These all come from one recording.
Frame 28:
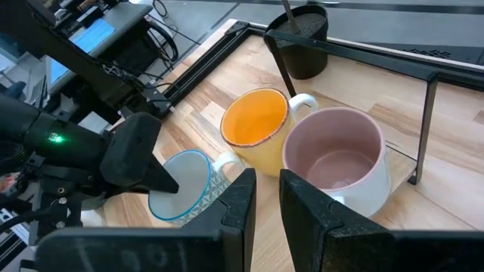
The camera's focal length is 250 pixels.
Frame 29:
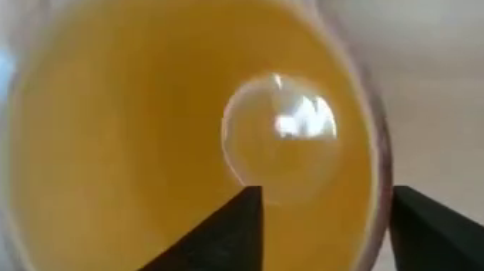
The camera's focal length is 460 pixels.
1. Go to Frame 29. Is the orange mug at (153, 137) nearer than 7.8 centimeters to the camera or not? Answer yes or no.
No.
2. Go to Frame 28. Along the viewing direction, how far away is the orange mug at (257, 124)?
33.5 centimeters.
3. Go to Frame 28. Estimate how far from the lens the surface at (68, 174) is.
21.9 centimeters.
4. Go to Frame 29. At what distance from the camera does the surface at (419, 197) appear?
9.6 centimeters.
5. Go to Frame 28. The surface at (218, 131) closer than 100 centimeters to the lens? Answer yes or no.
Yes.
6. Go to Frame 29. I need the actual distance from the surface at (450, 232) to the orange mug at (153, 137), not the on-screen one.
7.8 centimeters.
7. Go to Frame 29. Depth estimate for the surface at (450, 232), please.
7.7 centimeters.
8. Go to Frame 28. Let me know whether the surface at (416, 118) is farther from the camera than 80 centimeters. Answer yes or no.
No.
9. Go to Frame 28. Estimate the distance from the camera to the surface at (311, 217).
6.5 centimeters.
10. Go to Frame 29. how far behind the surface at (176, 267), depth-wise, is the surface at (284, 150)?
7.6 centimeters.
